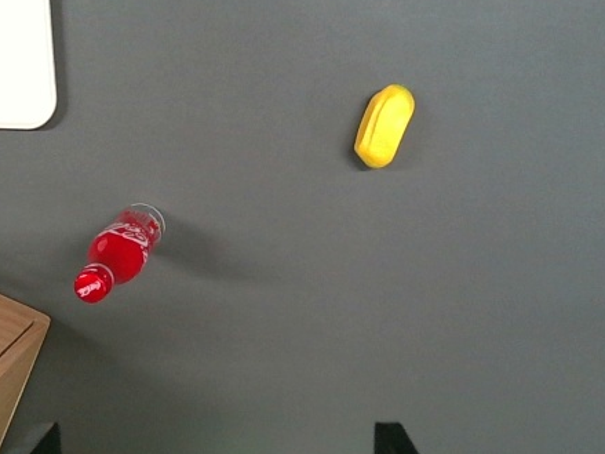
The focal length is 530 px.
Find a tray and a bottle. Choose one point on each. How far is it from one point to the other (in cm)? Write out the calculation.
Tray: pixel (3, 112), depth: about 56.2 cm
Bottle: pixel (116, 251), depth: about 48.0 cm
Gap in the image plane: about 20.4 cm
Depth gap = 56.2 - 48.0 = 8.2 cm
Distance = sqrt(gap in the image plane^2 + depth gap^2) = sqrt(20.4^2 + 8.2^2) = 22.0 cm
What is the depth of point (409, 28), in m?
0.528
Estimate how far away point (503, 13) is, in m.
0.521
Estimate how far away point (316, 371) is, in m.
0.652
